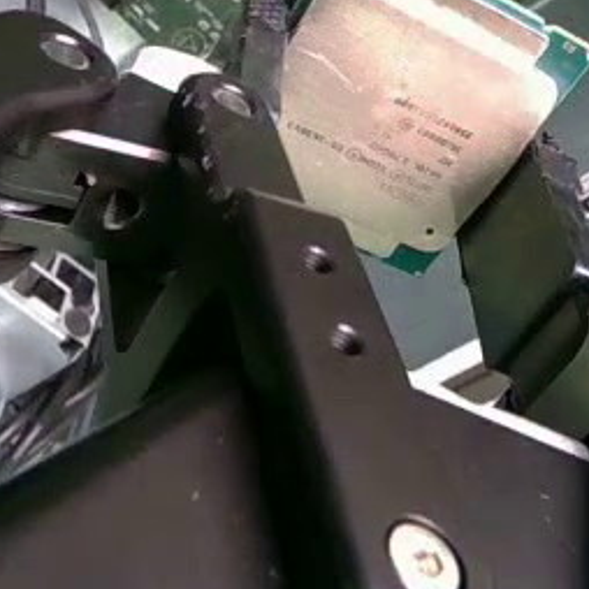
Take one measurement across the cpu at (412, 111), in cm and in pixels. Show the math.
True span ~ 4.2 cm
Endpoints: (288, 41), (510, 166)
Span in the image = sqrt((510 - 288)**2 + (166 - 41)**2) = 255 px
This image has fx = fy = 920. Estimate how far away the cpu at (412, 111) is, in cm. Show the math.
Depth = focal length * true span / span in the image = 920 * 4.2 / 255 = 15.2 cm
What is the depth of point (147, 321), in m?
0.105
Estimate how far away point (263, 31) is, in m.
0.137
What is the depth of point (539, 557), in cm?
7.8
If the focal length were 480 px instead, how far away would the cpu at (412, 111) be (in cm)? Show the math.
Depth = focal length * true span / span in the image = 480 * 4.2 / 255 = 7.9 cm
